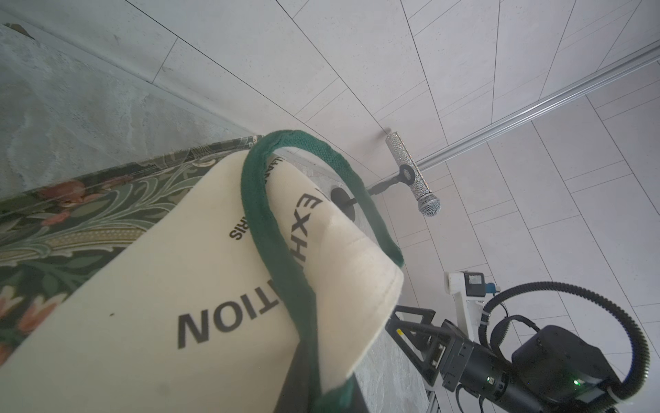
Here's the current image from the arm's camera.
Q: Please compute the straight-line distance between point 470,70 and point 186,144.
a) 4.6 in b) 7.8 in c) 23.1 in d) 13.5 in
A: c
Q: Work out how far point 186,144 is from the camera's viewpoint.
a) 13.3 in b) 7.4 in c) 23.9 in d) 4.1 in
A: a
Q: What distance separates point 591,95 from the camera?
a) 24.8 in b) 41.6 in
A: a
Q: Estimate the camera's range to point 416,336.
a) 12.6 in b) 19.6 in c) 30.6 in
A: a
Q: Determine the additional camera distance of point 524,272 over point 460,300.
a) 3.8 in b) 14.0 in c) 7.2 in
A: b
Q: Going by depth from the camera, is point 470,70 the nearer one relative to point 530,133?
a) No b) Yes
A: b
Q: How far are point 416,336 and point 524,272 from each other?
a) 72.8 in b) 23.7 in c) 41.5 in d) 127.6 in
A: b
